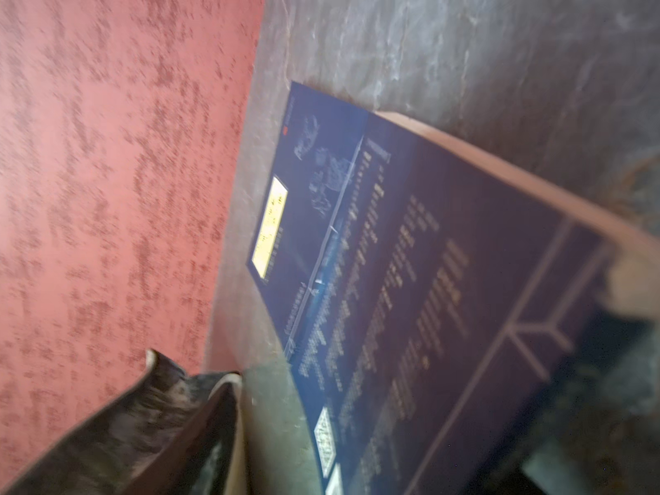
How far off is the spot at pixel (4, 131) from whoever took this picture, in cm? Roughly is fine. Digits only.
33

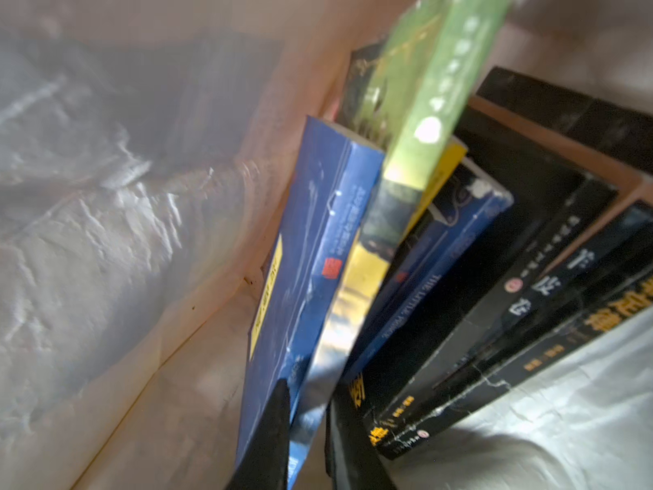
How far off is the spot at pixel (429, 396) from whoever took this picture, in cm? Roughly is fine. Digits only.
16

